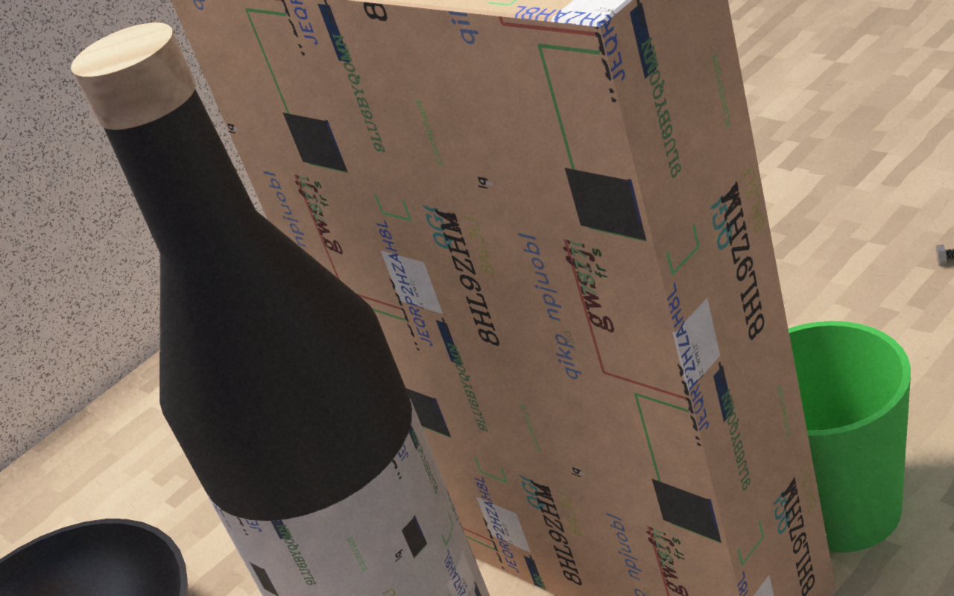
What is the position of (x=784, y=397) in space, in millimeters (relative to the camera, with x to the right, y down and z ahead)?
(107, 35, 471)

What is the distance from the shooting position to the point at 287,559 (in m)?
0.445

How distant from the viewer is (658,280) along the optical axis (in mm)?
400

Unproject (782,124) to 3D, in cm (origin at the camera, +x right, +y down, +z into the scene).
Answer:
(18.7, -10.6, 82.4)

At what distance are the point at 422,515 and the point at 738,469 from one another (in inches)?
4.26

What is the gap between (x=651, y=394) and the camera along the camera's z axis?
1.436 feet

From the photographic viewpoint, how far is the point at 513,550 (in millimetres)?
575

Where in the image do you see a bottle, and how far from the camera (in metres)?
[271, 360], 0.408 metres

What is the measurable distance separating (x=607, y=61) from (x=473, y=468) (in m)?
0.238

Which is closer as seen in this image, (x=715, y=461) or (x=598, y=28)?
(x=598, y=28)

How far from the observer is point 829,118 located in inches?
32.09

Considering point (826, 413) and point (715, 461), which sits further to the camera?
point (826, 413)

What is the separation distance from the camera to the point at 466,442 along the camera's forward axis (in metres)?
0.543

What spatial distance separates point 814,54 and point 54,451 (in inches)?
21.06

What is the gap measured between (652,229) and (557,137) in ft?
0.125

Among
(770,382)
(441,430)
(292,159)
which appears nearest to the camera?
(770,382)

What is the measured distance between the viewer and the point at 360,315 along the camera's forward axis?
1.422 ft

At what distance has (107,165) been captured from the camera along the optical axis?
0.761 m
